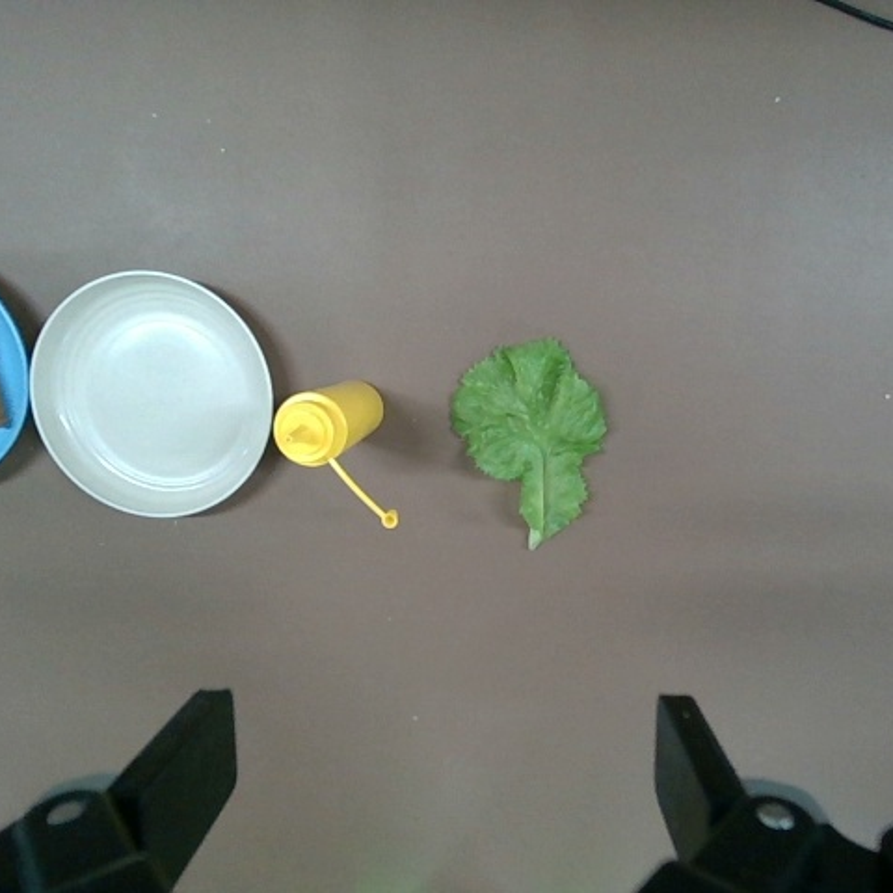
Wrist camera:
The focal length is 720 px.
Operator: Could you work out the full three-part move from my fingertips to the lettuce leaf, in millimeters?
Robot: right: 35, up: 40, forward: 421
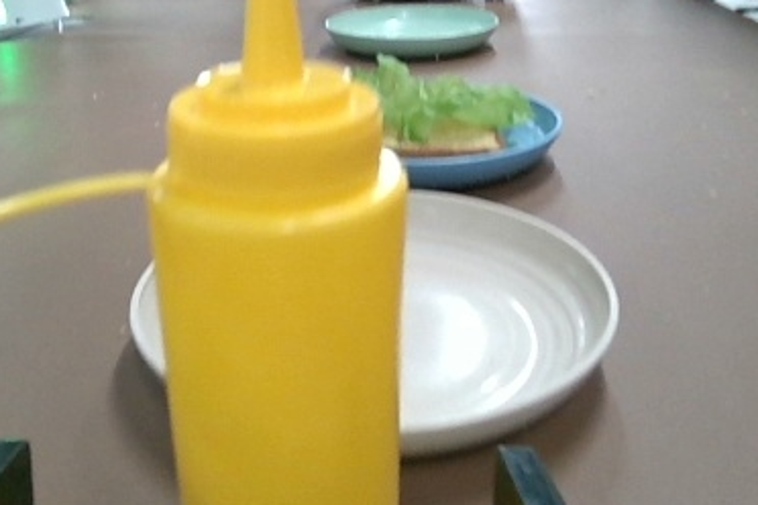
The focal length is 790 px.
Operator: Could you work out the full three-part move from my fingertips to the yellow squeeze bottle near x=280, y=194, in millimeters?
Robot: right: 4, up: 61, back: 34
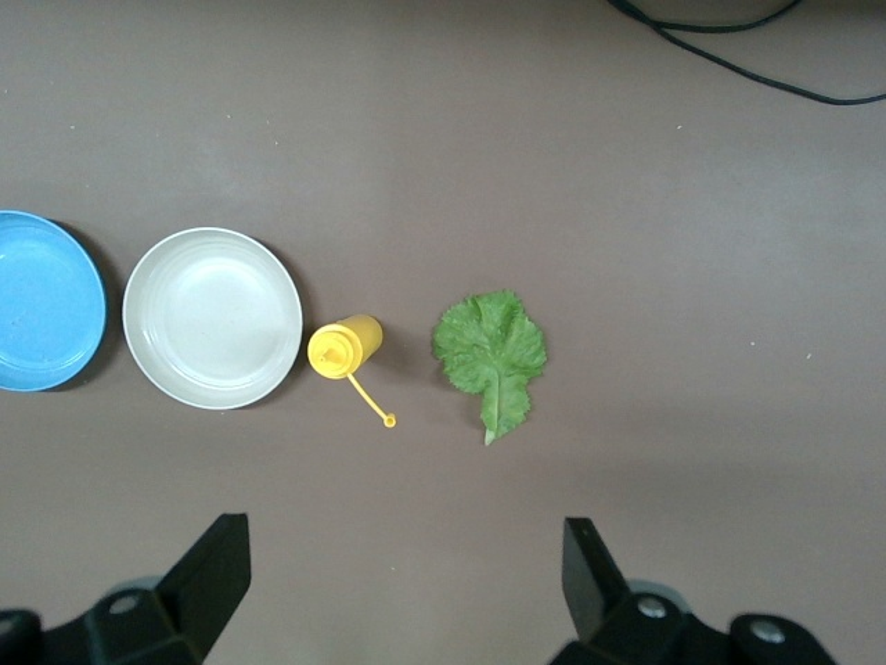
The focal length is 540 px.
Operator: Could you work out the full three-part move from my fingertips to the yellow squeeze bottle, in millimeters?
Robot: left: 73, up: 17, forward: 290
